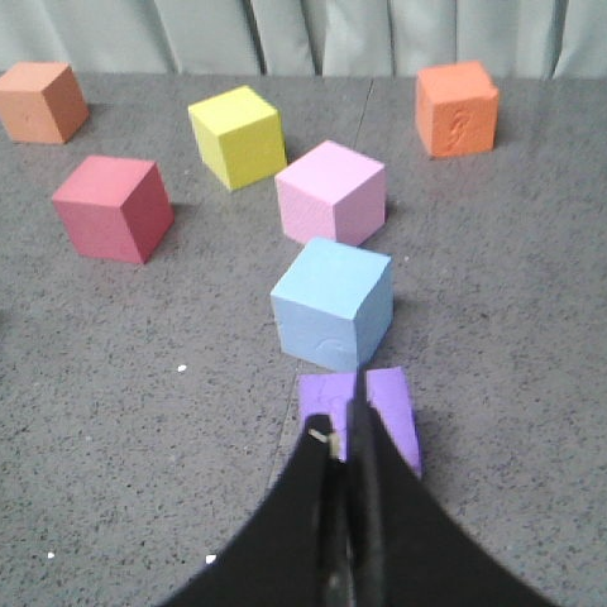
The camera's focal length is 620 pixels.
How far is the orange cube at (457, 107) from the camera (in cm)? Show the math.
True size: about 8.3 cm
Endpoints: (457, 63), (457, 154)
Size in pixels = 154 - 63 = 91 px
Distance = focal length * true size / size in pixels = 620 * 8.3 / 91 = 56.5 cm
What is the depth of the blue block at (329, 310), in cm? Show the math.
True size: about 8.2 cm
Endpoints: (315, 364), (347, 245)
Size in pixels = sqrt((347 - 315)^2 + (364 - 245)^2) = 123 px
Distance = focal length * true size / size in pixels = 620 * 8.2 / 123 = 41.3 cm
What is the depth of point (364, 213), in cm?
48.6
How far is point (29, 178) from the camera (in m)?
0.61
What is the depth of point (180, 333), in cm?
45.1
